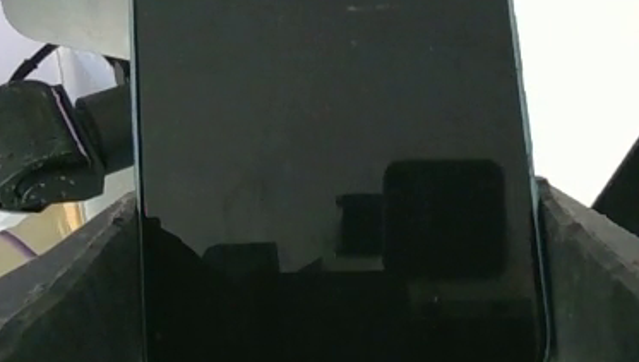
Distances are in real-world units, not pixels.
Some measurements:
the point at (124, 227)–the point at (276, 6) distance: 4 centimetres
far object the point at (108, 105) vs the point at (194, 278): The point at (108, 105)
more remote of the point at (610, 52) and the point at (276, 6): The point at (610, 52)
depth at the point at (502, 294): 12 centimetres
the point at (194, 278) ↔ the point at (502, 294) distance: 5 centimetres
the point at (119, 155) range from camera: 57 centimetres
